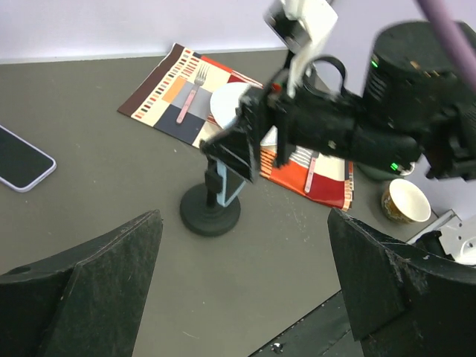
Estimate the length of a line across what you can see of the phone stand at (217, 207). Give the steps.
Real span: about 10.7 cm
Opposite edges: (191, 188), (237, 221)
Span in pixels = sqrt((237 - 191)^2 + (221 - 188)^2) = 57 px
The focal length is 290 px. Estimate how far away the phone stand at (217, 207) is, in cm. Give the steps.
Distance = focal length * real span / span in pixels = 290 * 10.7 / 57 = 54.4 cm
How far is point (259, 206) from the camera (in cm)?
60.9
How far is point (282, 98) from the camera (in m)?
0.244
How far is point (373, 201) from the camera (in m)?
0.726
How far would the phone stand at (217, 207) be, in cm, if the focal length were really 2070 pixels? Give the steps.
Distance = focal length * real span / span in pixels = 2070 * 10.7 / 57 = 388.6 cm
